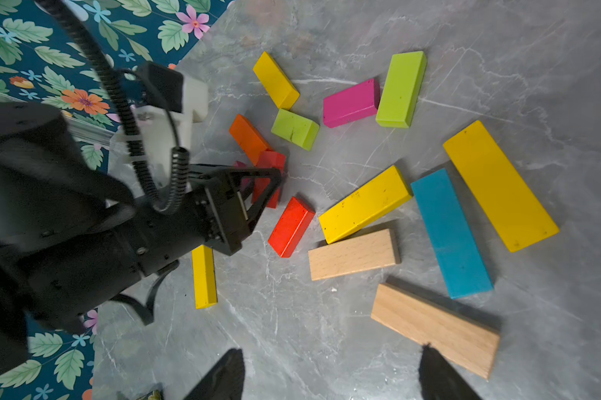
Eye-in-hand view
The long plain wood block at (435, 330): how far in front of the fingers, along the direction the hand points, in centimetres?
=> About 7.5 cm.
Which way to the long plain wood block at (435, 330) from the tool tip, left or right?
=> Right.
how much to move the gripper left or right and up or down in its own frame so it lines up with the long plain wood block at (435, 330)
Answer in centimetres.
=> 8.5 cm to the right, then 6.7 cm down.
